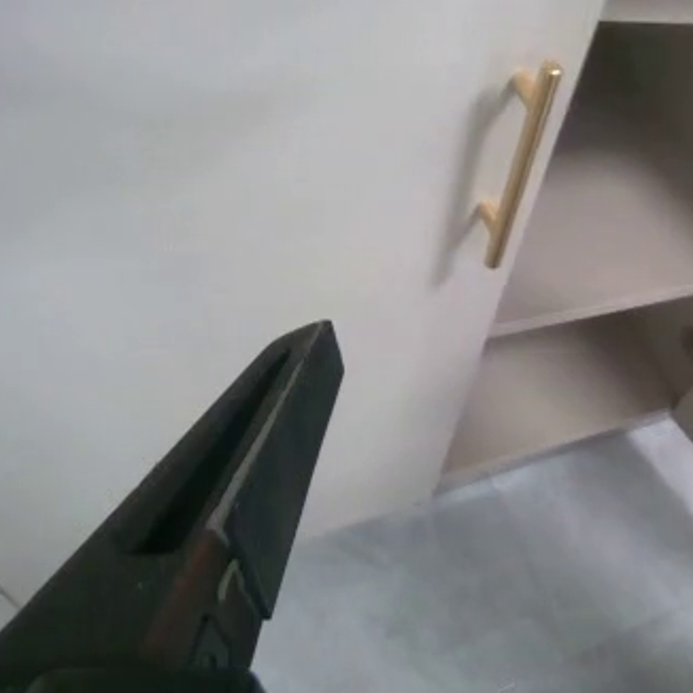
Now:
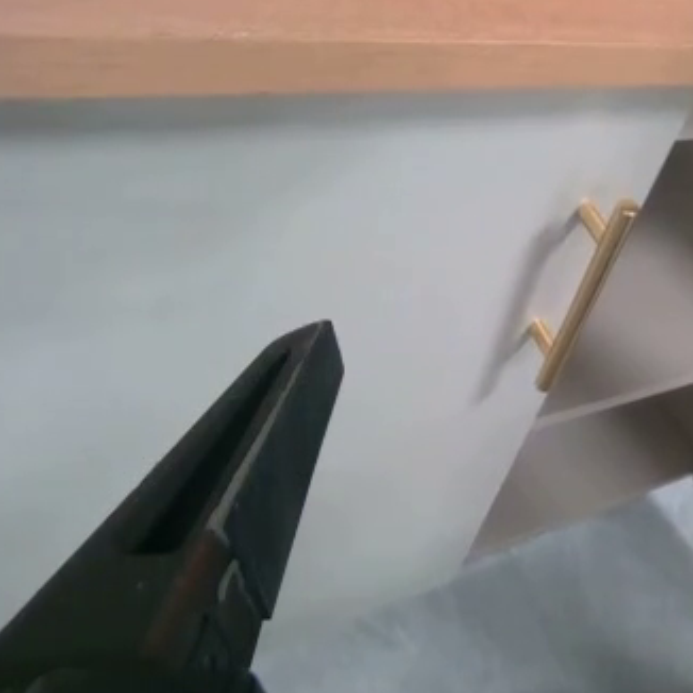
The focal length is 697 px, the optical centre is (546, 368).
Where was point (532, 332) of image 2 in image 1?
[480, 214]
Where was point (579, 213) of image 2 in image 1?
[513, 82]
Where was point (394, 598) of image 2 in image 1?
[373, 512]
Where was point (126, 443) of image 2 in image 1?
[96, 279]
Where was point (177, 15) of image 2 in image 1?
out of view
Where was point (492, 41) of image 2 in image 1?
out of view
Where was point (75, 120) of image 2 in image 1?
out of view
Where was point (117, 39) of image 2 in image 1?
out of view
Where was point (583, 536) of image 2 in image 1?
[562, 471]
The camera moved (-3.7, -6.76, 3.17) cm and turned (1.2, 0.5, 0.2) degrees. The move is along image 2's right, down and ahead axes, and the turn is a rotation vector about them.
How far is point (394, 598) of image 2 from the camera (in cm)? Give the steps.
Same point in image 1: (373, 512)
Lens distortion: small
Without the rotation = (373, 512) rotated by (-1.2, -0.5, -0.2) degrees = (366, 528)
Parallax in y = 528 - 598 = -70 px
Pixels from centre = 528 - 368 = 160 px
Depth = (focal length × move down - pixels from centre × move ahead) / parallax = (697 × (-6.76) - 160 × 3.17) / (-70) = (-4711.72 - 507.2) / (-70) = -5218.92 / (-70) = 74.6 cm
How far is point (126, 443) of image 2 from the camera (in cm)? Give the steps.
Same point in image 1: (96, 279)
Lens distortion: small
Without the rotation = (96, 279) rotated by (-1.2, -0.5, -0.2) degrees = (88, 295)
Parallax in y = 295 - 443 = -148 px
Pixels from centre = 295 - 368 = -73 px
Depth = (focal length × move down - pixels from centre × move ahead) / parallax = (697 × (-6.76) - (-73) × 3.17) / (-148) = (-4711.72 - (-231.41)) / (-148) = -4480.31 / (-148) = 30.3 cm
